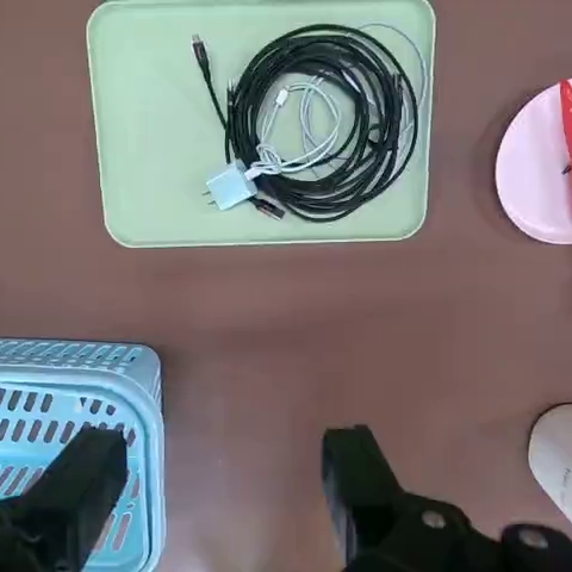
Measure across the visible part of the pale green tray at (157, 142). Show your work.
Real size ≈ 38.3 cm
Edges: (94, 123), (430, 123)
Size in pixels = 430 - 94 = 336 px
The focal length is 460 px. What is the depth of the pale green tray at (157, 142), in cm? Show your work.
Depth = focal length * real size / size in pixels = 460 * 38.3 / 336 = 52.4 cm
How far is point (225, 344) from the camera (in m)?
0.587
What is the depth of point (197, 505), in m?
0.642
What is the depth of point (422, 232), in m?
0.554
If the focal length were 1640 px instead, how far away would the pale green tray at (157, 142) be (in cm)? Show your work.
Depth = focal length * real size / size in pixels = 1640 * 38.3 / 336 = 186.9 cm
